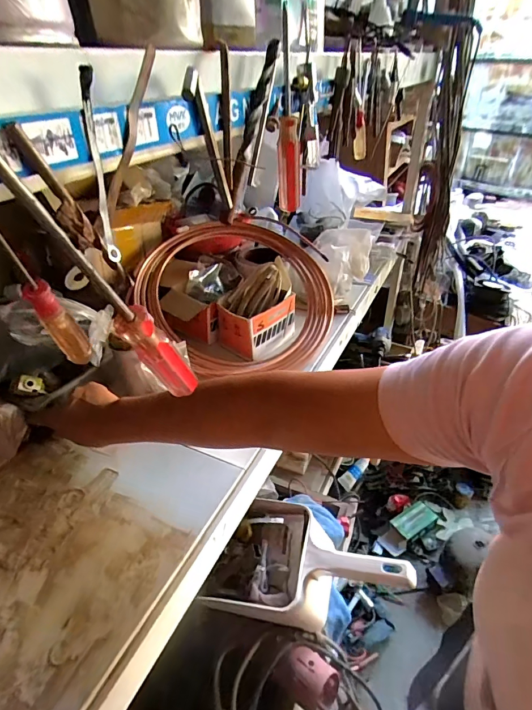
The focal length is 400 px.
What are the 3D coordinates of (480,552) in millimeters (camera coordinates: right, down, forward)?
(663, 610, 1211)

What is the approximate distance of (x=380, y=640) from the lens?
3.731 feet

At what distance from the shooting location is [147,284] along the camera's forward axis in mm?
690

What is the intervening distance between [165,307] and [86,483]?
0.975 ft

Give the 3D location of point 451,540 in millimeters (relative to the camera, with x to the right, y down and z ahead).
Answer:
(608, 608, 1287)

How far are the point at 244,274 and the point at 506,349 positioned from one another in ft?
1.923

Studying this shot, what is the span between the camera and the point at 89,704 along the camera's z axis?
32.4cm

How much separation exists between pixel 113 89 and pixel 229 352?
0.536 meters

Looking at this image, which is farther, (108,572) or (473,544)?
(473,544)

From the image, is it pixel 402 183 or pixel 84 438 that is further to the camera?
pixel 402 183

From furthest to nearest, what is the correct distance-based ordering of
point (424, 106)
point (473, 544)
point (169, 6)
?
1. point (473, 544)
2. point (424, 106)
3. point (169, 6)

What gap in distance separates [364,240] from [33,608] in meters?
0.761

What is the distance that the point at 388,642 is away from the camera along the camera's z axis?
3.743ft

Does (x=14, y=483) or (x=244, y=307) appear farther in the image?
(x=244, y=307)

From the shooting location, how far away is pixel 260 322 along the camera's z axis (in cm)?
65.5

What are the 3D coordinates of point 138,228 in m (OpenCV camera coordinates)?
(-0.227, -0.226, 0.723)

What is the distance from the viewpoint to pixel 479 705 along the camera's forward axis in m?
0.383

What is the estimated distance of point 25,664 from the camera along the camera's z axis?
0.347 metres

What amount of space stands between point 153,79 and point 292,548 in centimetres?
57.2

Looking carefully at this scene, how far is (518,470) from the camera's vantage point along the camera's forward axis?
0.228 meters

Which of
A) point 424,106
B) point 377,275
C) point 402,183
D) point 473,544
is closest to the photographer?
point 377,275

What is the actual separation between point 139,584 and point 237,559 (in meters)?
0.234

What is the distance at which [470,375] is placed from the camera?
25.3cm
